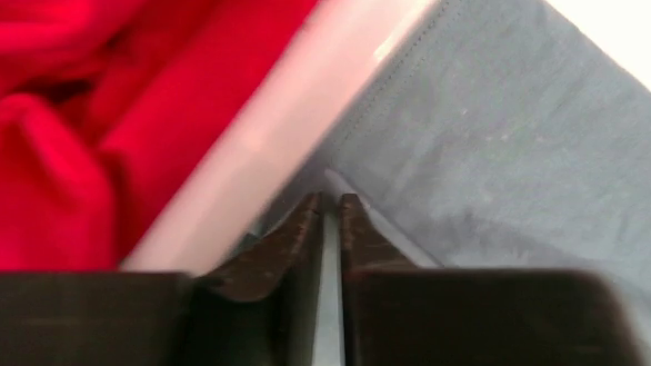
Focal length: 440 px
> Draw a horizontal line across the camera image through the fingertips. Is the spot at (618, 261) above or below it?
Below
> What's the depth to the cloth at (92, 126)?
Around 14.7 centimeters
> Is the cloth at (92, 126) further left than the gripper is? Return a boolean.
True
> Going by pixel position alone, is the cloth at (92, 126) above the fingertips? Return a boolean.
True
